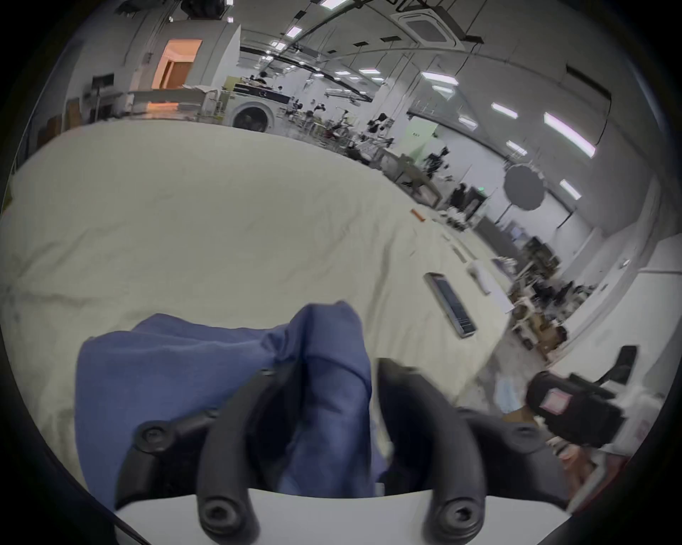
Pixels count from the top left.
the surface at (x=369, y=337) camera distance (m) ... 0.223
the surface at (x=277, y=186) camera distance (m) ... 0.388
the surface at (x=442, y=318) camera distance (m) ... 0.320
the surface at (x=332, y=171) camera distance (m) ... 0.675
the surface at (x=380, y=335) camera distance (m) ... 0.233
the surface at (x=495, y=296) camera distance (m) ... 0.567
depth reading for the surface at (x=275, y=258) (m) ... 0.241
